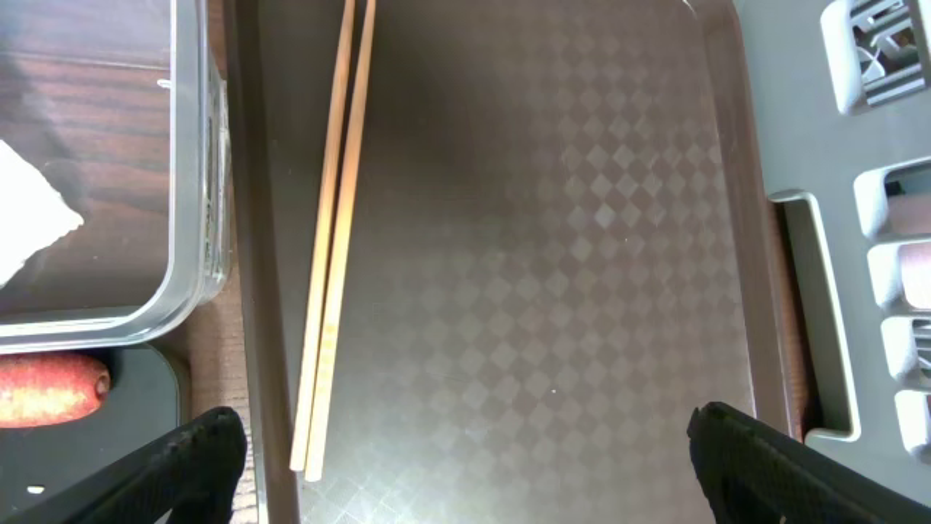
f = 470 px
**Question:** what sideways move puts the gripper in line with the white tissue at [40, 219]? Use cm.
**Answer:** Left by 17.5 cm

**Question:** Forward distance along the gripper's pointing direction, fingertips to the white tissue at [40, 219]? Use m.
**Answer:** ~0.109 m

